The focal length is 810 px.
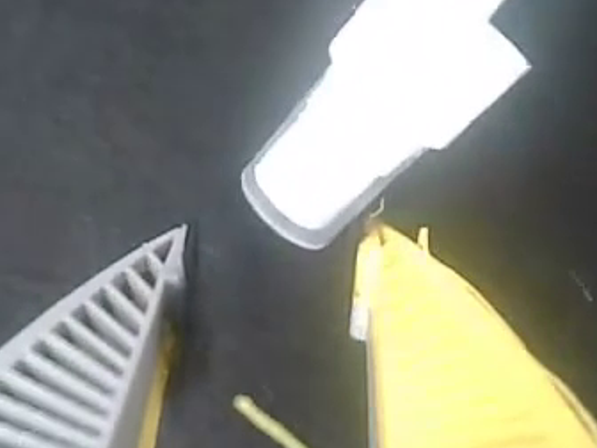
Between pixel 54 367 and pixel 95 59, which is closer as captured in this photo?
pixel 54 367

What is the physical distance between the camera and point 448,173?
13.8 cm

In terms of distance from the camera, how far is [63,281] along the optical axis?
150mm

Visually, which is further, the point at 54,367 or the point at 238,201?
the point at 238,201

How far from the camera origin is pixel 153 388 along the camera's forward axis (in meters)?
0.11

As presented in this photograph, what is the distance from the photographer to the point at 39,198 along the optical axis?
0.14 metres

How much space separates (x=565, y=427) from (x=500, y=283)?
0.05m

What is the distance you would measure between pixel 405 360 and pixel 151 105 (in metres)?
0.06

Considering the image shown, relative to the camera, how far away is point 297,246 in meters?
0.14

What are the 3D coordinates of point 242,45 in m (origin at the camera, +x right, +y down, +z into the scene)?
(-0.009, -0.030, 0.134)

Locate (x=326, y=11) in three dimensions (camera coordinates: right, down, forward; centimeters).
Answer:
(0.5, -3.5, 13.1)

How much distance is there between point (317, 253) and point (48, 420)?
64 mm

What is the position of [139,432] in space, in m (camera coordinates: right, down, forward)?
(-0.020, 0.026, 0.106)

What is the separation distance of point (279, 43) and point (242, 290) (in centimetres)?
4.5

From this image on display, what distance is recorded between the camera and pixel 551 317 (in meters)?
0.14

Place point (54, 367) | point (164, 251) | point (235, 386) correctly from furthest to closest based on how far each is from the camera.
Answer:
1. point (235, 386)
2. point (164, 251)
3. point (54, 367)

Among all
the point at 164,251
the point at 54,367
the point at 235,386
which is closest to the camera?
the point at 54,367

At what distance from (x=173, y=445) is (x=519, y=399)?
83 millimetres

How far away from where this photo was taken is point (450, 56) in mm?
122

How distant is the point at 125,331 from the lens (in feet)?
0.35

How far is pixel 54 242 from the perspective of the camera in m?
0.15

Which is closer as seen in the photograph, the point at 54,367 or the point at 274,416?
the point at 54,367
